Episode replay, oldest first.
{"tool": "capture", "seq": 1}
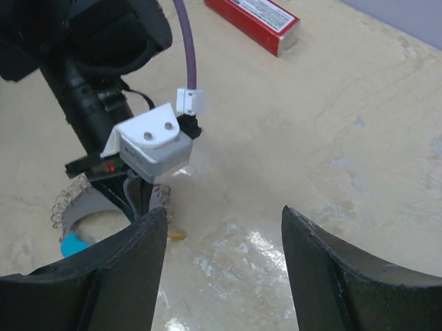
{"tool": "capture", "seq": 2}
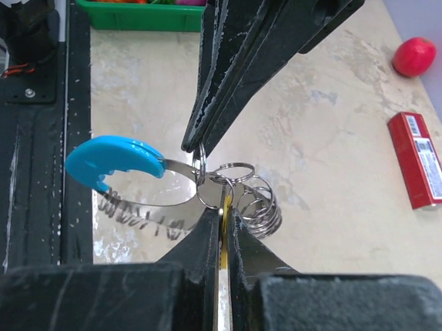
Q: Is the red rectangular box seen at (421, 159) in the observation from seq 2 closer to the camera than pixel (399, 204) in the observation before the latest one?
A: no
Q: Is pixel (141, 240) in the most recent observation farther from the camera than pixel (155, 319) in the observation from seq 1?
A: yes
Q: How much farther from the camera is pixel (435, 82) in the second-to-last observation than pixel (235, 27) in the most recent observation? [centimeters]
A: 32.9
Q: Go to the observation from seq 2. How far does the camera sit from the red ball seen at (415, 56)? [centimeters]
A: 63.1
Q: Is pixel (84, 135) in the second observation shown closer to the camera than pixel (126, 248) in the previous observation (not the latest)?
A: no
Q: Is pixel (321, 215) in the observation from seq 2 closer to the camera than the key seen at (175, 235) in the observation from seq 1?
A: no
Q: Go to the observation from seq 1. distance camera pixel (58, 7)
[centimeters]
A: 22.5
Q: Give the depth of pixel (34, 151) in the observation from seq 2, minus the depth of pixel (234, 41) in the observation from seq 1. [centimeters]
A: -7.0
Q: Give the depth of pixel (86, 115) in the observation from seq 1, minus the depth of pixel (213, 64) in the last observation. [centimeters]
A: 14.1
